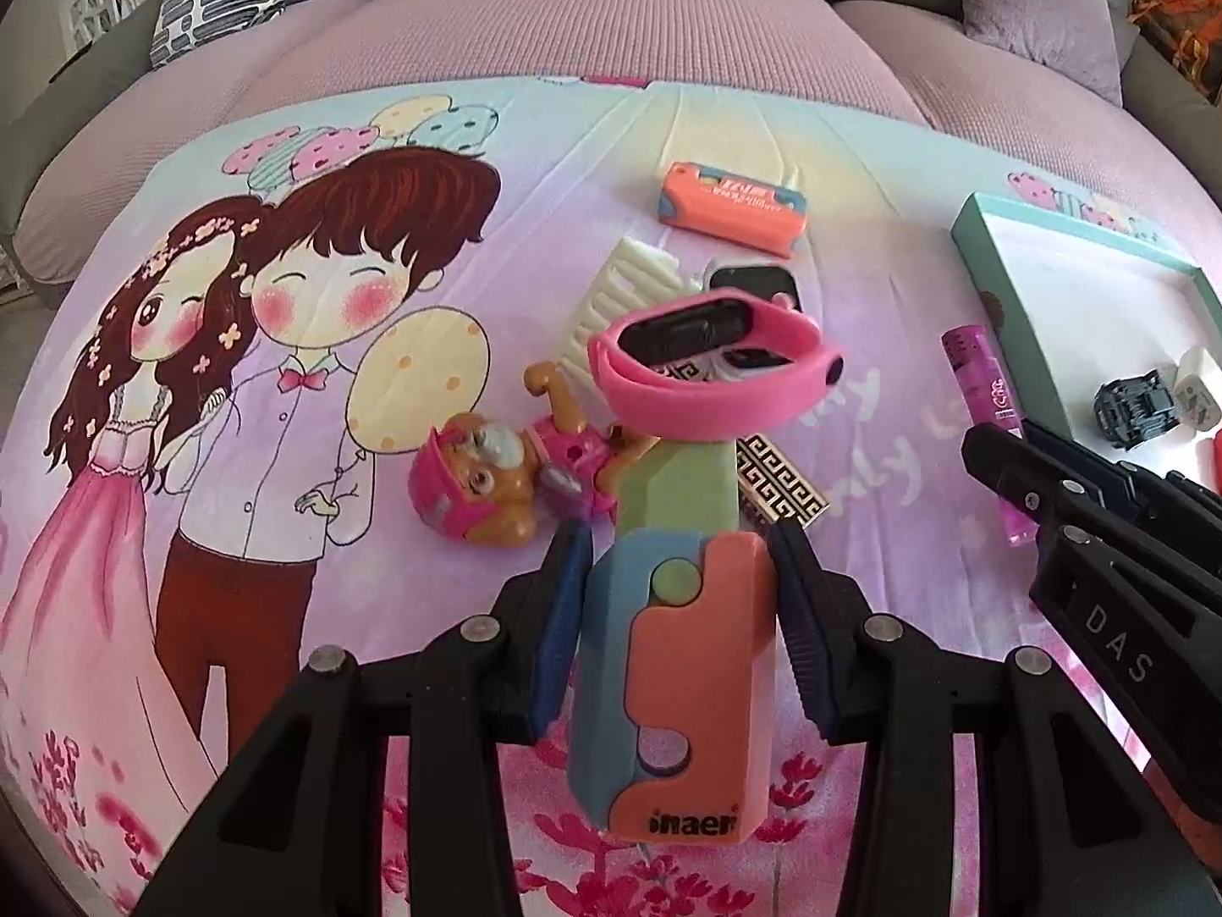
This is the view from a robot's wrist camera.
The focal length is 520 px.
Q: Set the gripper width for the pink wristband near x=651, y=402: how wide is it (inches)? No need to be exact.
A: 2 inches
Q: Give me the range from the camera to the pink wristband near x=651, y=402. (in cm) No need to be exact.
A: 12 centimeters
